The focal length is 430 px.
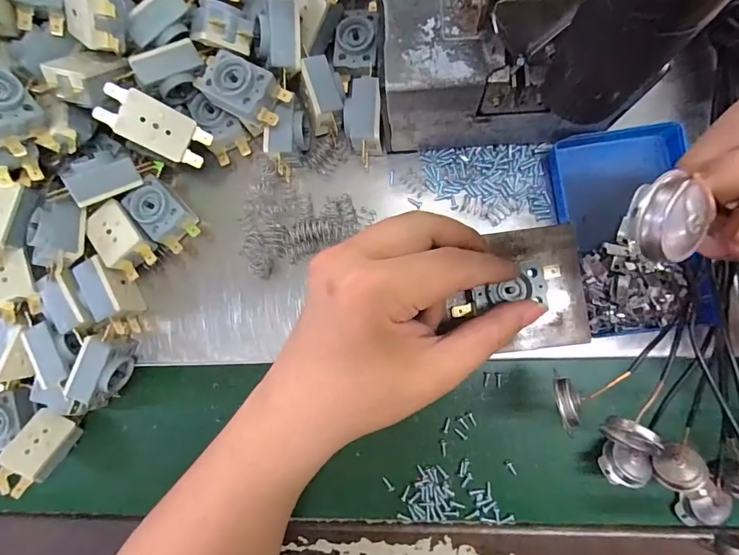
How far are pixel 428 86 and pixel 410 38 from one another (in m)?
0.024

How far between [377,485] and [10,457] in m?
0.228

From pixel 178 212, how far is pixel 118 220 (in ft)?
0.114

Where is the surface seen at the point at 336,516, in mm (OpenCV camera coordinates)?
(-21, 152, 272)

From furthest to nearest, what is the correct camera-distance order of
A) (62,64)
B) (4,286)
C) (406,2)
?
(4,286), (62,64), (406,2)

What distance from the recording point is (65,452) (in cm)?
27.9

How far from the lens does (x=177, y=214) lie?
10.10 inches

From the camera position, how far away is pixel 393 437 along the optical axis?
0.895 ft

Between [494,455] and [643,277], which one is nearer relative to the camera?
[643,277]

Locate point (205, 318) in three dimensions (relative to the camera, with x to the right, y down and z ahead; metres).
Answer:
(-0.102, 0.026, 0.266)

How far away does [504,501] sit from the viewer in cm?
26.4

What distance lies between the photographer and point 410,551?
264 mm

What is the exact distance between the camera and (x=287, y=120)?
249 millimetres

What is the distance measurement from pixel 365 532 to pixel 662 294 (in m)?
0.224

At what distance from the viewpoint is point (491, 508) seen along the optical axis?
0.263 metres

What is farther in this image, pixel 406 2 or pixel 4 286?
pixel 4 286

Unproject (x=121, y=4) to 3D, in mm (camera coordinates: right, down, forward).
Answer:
(-129, -142, 223)

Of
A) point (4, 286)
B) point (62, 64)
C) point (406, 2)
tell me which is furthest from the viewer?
point (4, 286)

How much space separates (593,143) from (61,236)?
0.997 ft

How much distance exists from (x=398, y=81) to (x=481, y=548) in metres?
0.268

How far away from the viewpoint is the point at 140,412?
293 millimetres

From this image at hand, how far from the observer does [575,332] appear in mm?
223

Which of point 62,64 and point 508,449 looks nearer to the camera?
point 62,64
